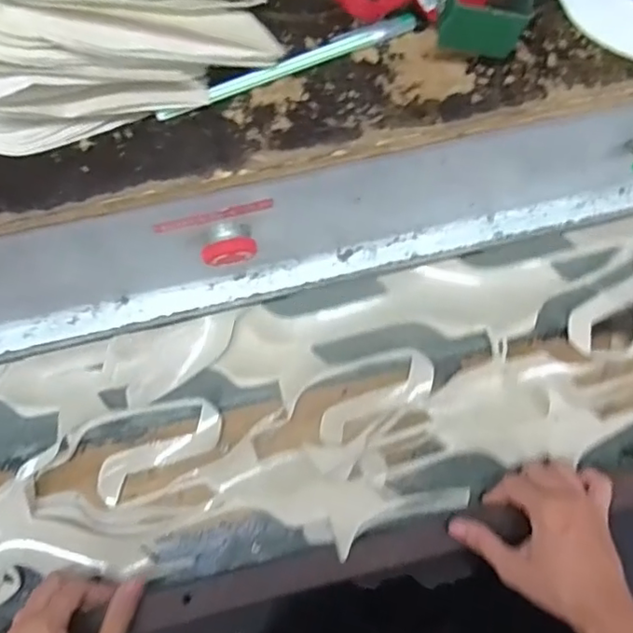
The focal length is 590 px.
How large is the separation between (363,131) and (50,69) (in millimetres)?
162

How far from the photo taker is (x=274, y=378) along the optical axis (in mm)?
592

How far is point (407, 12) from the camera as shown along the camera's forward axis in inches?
13.24

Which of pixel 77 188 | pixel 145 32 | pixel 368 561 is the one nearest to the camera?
pixel 145 32

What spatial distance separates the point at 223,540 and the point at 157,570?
6.4 cm

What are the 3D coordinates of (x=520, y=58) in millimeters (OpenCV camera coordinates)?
(120, -152, 338)

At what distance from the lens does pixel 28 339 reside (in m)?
0.532

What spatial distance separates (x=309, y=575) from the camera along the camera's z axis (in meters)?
0.539

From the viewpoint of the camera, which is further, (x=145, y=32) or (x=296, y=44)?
(x=296, y=44)

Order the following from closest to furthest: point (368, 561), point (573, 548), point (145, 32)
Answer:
point (145, 32) → point (573, 548) → point (368, 561)

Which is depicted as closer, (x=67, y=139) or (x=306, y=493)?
(x=67, y=139)

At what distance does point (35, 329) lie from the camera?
0.530 m

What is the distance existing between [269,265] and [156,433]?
0.211 m

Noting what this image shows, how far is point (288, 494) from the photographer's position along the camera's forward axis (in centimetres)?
58.0

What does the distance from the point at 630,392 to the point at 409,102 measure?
417 millimetres

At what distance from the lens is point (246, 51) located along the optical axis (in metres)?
0.312

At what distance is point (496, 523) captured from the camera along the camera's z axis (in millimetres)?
539

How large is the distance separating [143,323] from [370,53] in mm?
318

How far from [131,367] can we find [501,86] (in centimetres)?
41.4

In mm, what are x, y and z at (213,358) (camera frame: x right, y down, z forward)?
(-101, 39, 583)

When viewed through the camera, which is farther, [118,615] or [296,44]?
[118,615]

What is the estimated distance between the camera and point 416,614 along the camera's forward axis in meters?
0.537

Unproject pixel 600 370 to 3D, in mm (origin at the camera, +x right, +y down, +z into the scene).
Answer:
(287, 53, 598)
